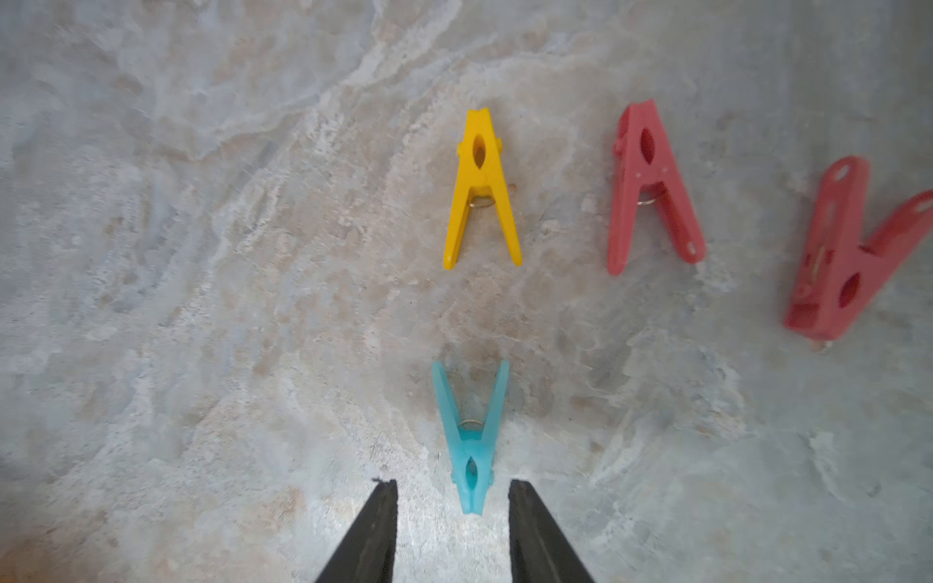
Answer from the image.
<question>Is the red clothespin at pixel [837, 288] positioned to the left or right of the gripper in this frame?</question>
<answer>Right.</answer>
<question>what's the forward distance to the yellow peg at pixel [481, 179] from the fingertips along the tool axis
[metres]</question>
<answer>0.067 m.</answer>
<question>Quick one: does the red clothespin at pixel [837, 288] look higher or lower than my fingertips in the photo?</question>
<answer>Higher.</answer>
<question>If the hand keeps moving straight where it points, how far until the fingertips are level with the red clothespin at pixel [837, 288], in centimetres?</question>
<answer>3.7 cm.</answer>
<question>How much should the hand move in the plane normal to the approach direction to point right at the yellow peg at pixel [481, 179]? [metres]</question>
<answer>0.010 m to the right, then 0.074 m up.</answer>
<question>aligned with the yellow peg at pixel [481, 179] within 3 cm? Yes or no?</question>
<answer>No.</answer>
